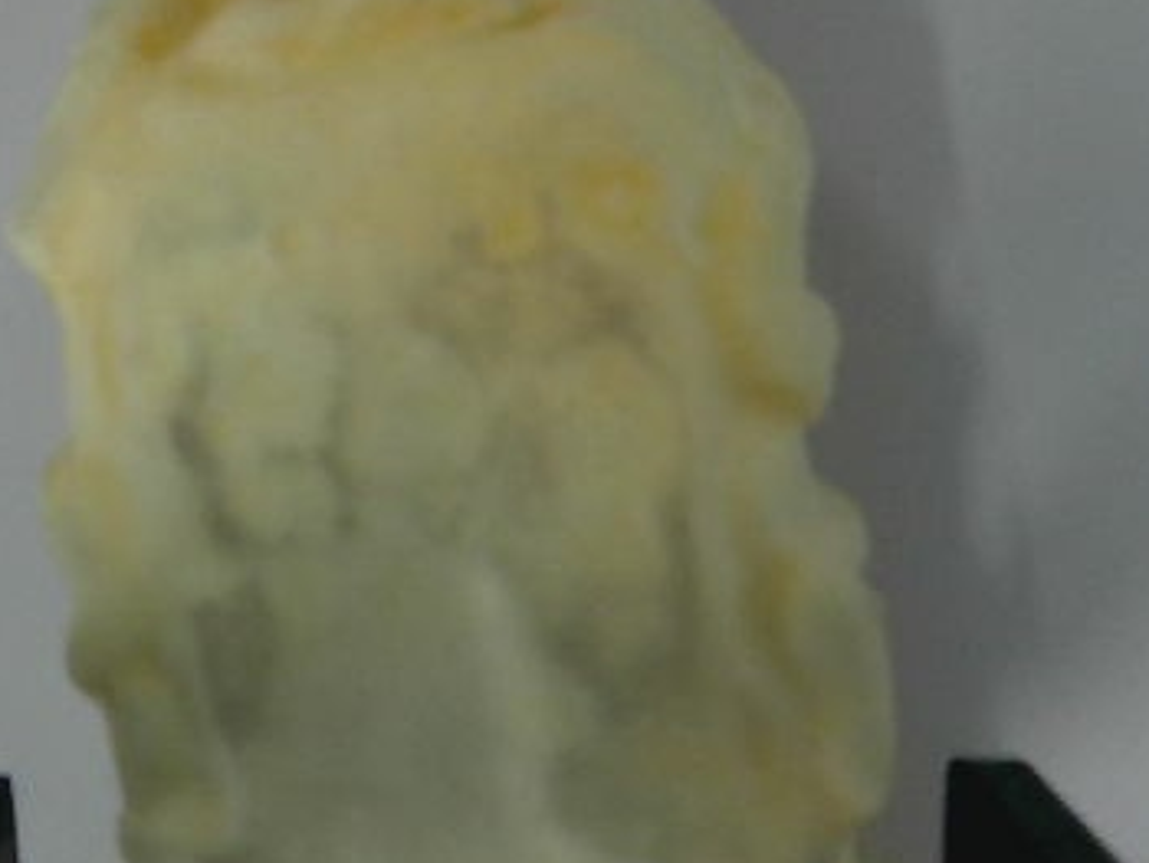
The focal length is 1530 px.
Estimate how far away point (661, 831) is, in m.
0.120
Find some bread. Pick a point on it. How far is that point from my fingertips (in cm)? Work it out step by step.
Where the fingertips would meet: at (470, 799), depth: about 16.0 cm
Bread: at (477, 634), depth: about 11.9 cm
Forward = object depth - fingertip depth = 11.9 - 16.0 = -4.1 cm
Right of the fingertips: about -0.2 cm
Down from the fingertips: about -2.8 cm
Total distance = sqrt(forward^2 + right^2 + down^2) = sqrt((-4.1)^2 + (-0.2)^2 + (-2.8)^2) = 5.0 cm
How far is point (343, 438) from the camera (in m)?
0.119
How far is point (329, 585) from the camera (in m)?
0.121
